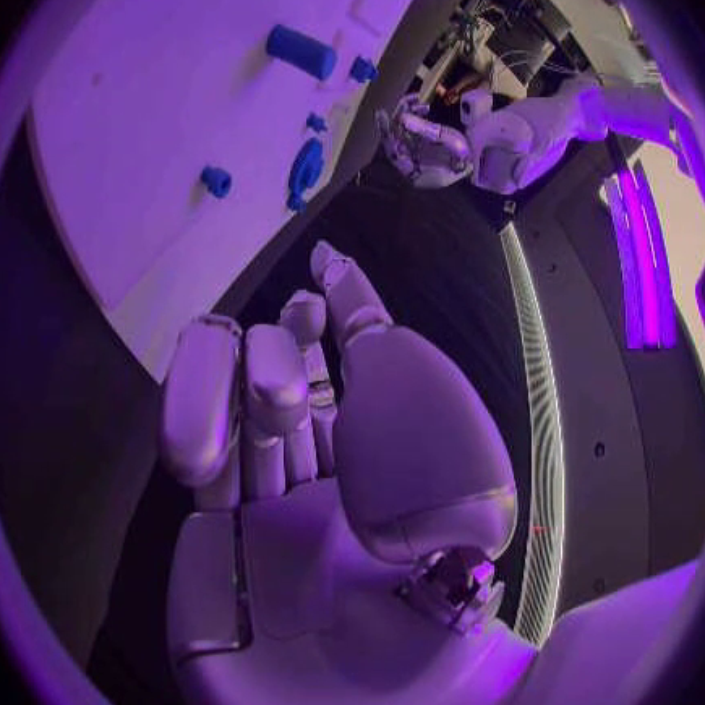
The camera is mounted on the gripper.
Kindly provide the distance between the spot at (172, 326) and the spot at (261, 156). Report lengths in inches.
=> roughly 5.3in
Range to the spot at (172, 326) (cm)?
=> It's 14.7cm away.
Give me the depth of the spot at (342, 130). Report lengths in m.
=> About 0.266m.
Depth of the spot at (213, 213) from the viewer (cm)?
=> The depth is 12.6cm.
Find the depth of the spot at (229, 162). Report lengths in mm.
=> Around 110mm.
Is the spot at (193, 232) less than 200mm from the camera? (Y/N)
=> Y
